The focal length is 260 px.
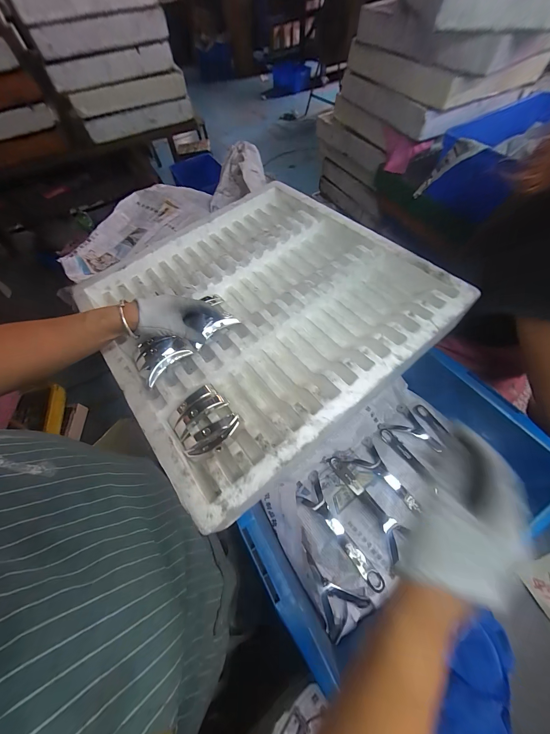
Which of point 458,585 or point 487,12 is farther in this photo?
point 487,12

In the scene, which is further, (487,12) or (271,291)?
(487,12)

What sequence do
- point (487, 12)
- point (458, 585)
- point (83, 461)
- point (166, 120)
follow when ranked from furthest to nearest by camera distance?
point (166, 120), point (487, 12), point (83, 461), point (458, 585)

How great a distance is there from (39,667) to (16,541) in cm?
7.3

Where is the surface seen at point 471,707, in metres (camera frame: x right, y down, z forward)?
(0.283, 0.489, 0.374)

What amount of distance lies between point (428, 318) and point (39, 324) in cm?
55.8

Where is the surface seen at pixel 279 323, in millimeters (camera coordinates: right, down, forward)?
(8, -74, 438)

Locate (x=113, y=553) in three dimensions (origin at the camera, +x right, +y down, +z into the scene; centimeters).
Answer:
(-11.8, 13.6, 19.0)

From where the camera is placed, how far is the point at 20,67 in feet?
3.342

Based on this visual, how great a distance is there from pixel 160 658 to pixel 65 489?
0.134 metres

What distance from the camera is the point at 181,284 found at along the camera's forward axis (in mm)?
510

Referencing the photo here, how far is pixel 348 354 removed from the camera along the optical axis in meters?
0.412

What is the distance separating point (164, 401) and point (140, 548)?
0.218 metres

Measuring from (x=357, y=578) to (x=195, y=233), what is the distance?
0.766 meters

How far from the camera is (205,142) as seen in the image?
202.5 centimetres

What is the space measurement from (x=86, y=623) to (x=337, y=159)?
6.005 ft

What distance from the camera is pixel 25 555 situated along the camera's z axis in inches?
6.24

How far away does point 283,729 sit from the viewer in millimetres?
388

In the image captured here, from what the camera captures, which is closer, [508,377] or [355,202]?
[508,377]

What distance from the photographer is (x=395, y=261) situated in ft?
1.610

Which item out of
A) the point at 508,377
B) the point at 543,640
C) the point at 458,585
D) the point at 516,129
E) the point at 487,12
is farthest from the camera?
the point at 516,129

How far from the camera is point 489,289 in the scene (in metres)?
0.414

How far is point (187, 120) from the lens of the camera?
1.354 m
